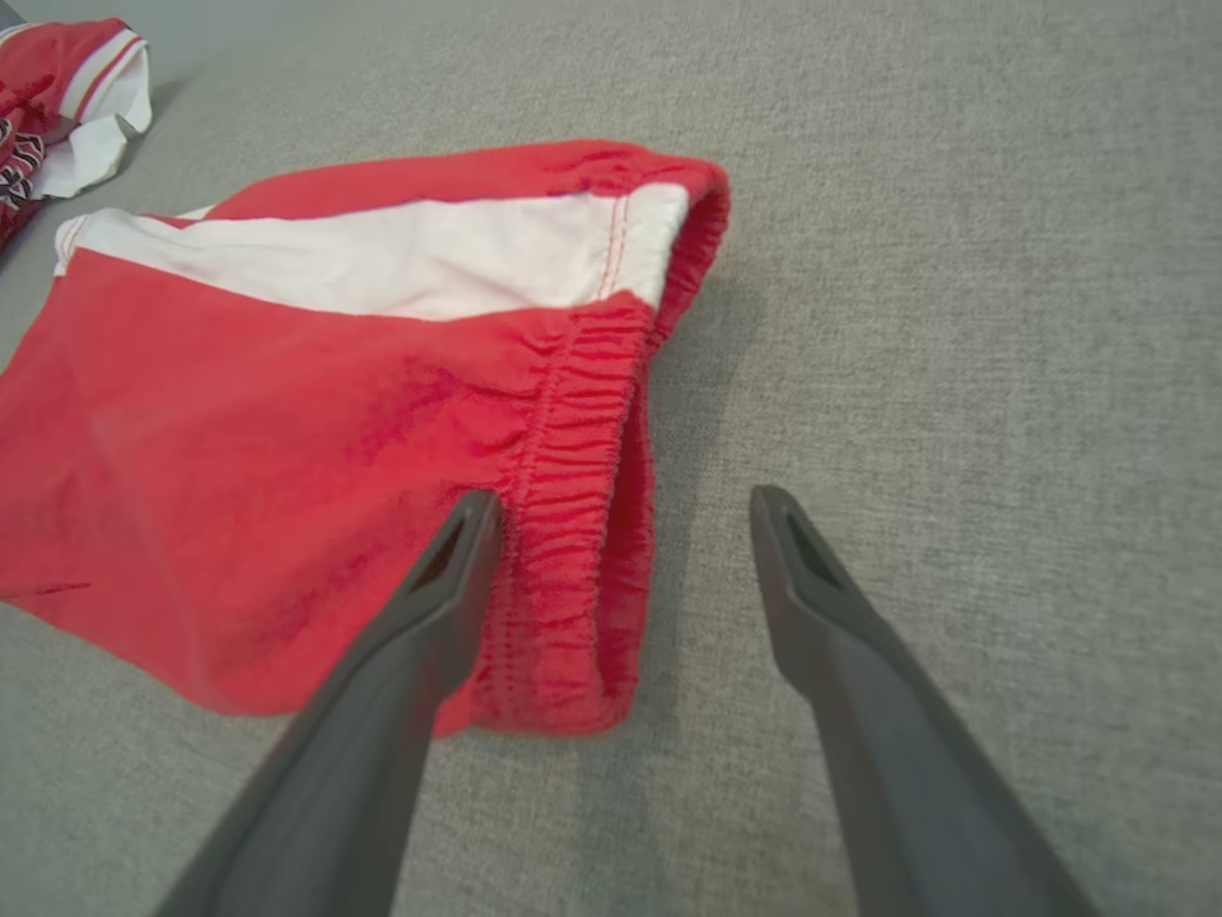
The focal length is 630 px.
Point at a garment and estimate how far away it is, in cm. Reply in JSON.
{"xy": [297, 434], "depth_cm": 14.7}
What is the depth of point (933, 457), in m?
0.119
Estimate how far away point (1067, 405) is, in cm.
11.4
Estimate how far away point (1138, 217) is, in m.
0.123
